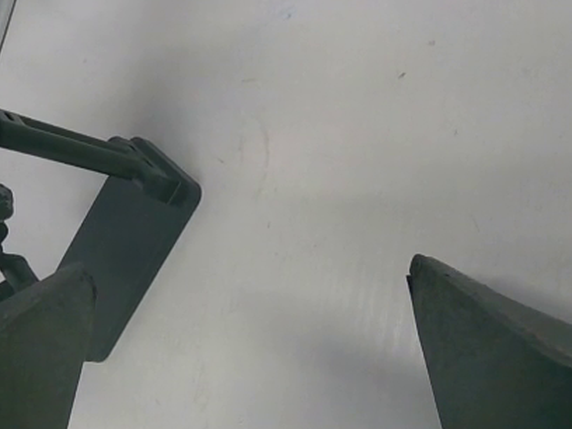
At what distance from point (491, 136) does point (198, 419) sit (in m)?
0.17

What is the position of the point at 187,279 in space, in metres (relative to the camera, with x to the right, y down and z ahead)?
(-0.049, 0.032, 0.269)

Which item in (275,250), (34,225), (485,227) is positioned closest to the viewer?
(485,227)

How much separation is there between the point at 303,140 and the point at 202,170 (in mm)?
63

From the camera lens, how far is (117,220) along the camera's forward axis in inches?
11.95

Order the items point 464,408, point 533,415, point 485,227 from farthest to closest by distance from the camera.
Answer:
point 485,227 → point 464,408 → point 533,415

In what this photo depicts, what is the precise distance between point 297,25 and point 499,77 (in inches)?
4.23

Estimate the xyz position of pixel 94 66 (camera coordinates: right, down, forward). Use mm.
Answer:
(-136, -105, 378)

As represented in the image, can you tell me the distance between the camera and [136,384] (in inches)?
10.71

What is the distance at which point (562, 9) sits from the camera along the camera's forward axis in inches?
7.58

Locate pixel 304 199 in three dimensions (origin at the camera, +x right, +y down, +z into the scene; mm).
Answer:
(8, -7, 239)

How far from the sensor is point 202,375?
248 millimetres

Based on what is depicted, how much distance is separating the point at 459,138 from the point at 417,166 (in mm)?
18

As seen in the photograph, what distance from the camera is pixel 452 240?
0.641 feet

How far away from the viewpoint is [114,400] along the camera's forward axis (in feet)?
0.92

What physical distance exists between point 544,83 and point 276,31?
0.14 meters

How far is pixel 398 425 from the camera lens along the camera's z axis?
0.624 feet

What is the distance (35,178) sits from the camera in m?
0.39

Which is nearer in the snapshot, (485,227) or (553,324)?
(553,324)

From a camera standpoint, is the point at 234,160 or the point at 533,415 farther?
the point at 234,160

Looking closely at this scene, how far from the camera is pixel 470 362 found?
0.365 ft

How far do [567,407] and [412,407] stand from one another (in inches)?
4.64

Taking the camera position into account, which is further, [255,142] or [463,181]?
[255,142]
